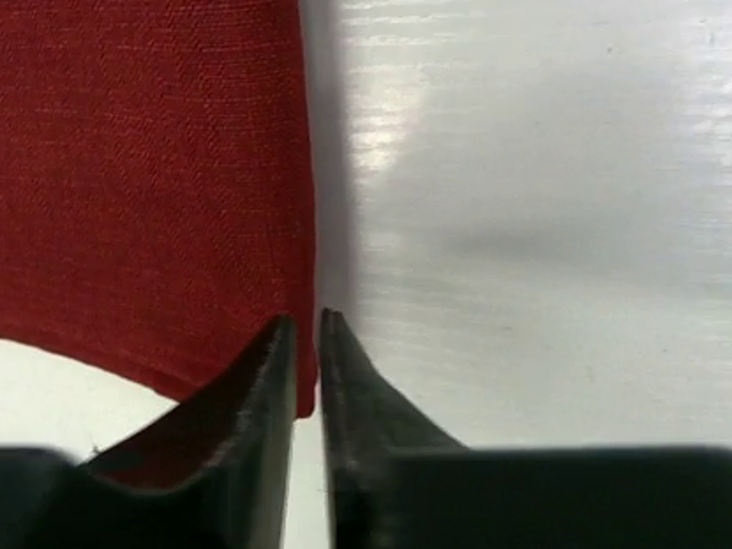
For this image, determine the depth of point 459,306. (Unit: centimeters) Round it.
18 centimeters
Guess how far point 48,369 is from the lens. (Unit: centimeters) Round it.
24 centimeters
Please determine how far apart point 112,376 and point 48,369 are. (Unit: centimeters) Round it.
3 centimeters
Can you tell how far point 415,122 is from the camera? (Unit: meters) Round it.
0.16 meters
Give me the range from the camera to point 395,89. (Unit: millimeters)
156 millimeters
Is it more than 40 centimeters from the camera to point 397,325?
no
